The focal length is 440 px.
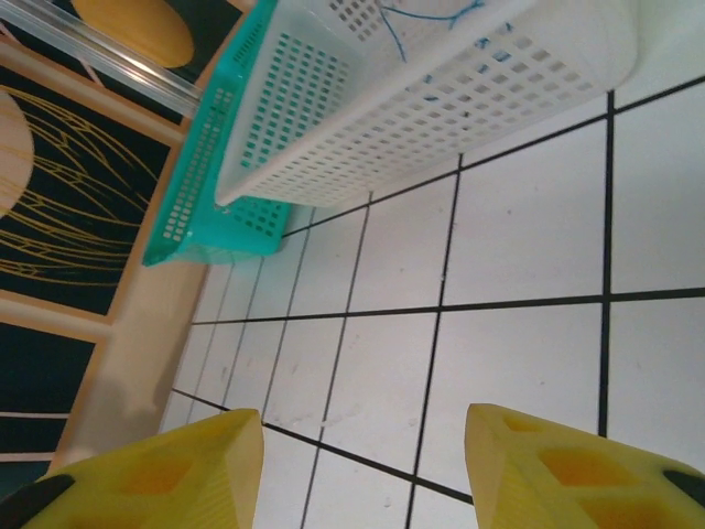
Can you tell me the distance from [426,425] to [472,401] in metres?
0.034

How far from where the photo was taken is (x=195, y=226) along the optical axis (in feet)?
1.333

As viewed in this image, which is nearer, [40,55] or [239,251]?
[239,251]

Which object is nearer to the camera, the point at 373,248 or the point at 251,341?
the point at 373,248

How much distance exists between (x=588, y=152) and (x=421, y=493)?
204 millimetres

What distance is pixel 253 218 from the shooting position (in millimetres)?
459

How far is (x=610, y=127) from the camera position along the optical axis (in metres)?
0.221

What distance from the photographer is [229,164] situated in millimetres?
400

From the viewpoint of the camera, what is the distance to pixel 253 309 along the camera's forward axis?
504mm

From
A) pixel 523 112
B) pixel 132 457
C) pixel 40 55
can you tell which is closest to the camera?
pixel 132 457

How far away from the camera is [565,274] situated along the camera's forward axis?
0.703 ft

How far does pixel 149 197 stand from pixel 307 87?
1.355 ft

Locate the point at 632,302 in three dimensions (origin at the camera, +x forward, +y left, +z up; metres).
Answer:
(0.185, -0.121, -0.014)

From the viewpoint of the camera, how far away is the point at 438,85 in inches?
8.27

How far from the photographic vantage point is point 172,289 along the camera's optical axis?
28.99 inches

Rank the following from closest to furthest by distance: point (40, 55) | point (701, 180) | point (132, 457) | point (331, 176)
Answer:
point (132, 457) < point (701, 180) < point (331, 176) < point (40, 55)

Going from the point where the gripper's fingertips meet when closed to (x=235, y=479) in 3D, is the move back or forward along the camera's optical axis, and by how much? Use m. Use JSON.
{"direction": "back", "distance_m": 0.017}

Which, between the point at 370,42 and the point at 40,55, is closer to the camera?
the point at 370,42

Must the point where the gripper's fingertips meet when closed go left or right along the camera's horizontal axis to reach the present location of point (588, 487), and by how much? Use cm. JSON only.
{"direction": "right", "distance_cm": 3.0}

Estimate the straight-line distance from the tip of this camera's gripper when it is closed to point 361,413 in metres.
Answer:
0.215

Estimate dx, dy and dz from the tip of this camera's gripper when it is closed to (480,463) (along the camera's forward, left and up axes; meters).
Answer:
(-0.010, -0.023, -0.003)

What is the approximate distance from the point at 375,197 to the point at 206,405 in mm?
329

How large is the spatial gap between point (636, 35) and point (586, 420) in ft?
0.587

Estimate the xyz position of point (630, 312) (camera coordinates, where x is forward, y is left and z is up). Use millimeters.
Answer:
(185, -119, -19)

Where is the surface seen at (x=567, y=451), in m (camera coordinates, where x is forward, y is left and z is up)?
(0.070, -0.035, -0.029)

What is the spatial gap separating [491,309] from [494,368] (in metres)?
0.033

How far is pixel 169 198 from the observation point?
622mm
